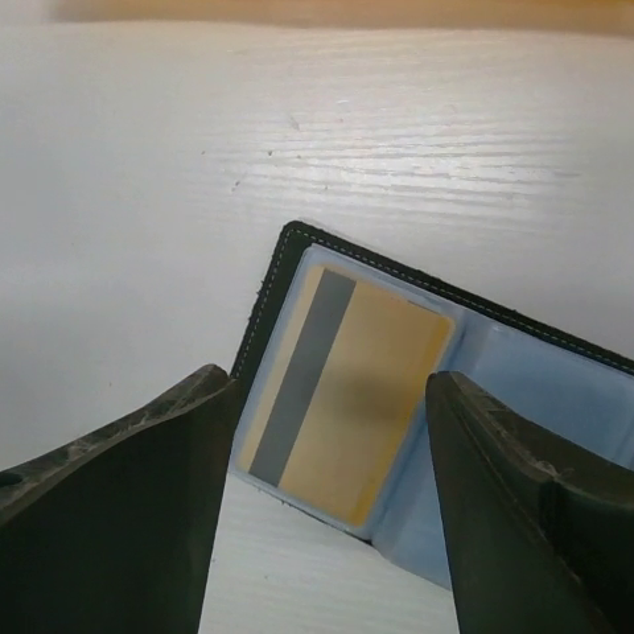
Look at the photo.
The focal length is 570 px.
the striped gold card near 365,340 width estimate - 6 cm
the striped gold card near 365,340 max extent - 9 cm
